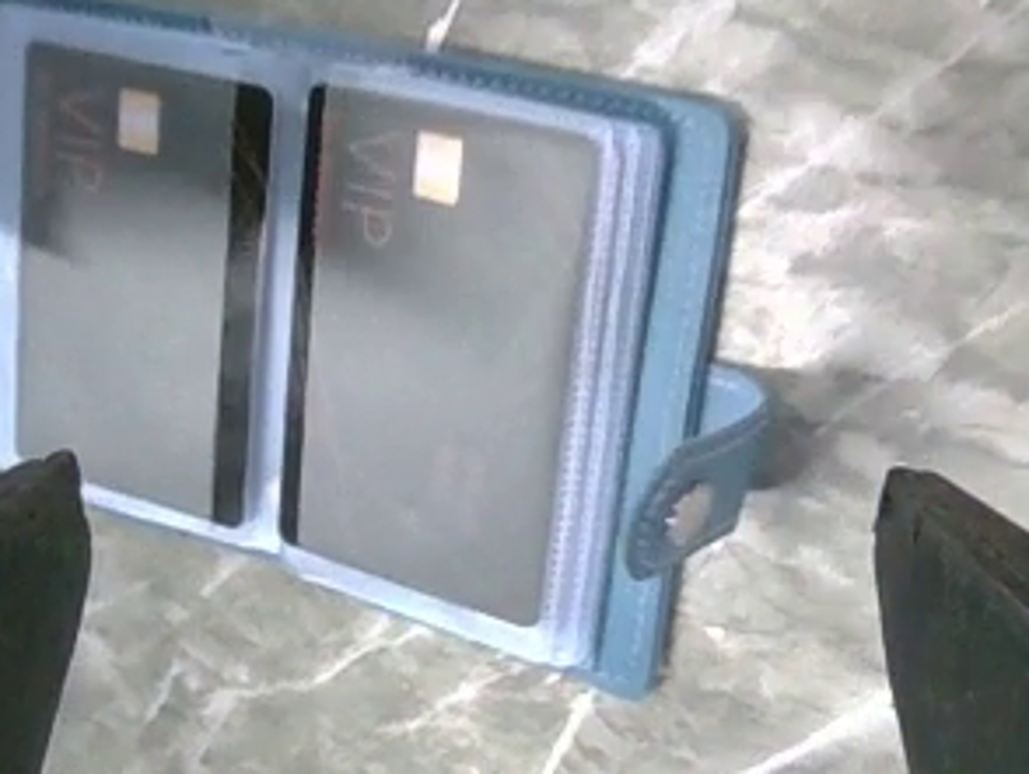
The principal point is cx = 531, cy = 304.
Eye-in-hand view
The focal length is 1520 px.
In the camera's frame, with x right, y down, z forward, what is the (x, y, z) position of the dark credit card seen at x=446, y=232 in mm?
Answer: (-14, -12, 250)
